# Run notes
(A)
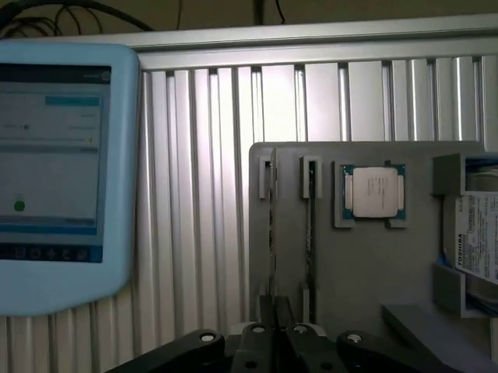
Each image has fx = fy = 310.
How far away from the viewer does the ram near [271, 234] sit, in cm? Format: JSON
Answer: {"value_cm": 27.1}
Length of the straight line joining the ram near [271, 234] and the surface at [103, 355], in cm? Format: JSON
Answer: {"value_cm": 19.5}
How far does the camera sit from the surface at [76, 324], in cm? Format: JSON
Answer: {"value_cm": 28.4}
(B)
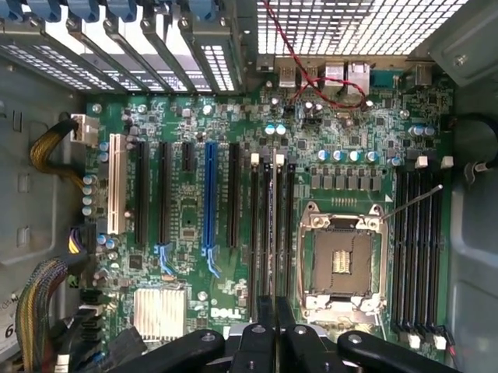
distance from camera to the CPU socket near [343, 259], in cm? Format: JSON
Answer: {"value_cm": 26.7}
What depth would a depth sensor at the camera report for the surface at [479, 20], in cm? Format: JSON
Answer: {"value_cm": 16.4}
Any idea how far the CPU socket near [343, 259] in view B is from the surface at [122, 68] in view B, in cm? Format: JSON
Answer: {"value_cm": 23.2}
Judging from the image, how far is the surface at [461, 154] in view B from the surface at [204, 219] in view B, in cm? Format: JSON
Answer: {"value_cm": 22.3}
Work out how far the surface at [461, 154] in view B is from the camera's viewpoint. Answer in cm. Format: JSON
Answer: {"value_cm": 25.2}
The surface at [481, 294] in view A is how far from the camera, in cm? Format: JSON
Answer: {"value_cm": 21.6}
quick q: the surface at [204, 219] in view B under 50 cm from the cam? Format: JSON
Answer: {"value": true}
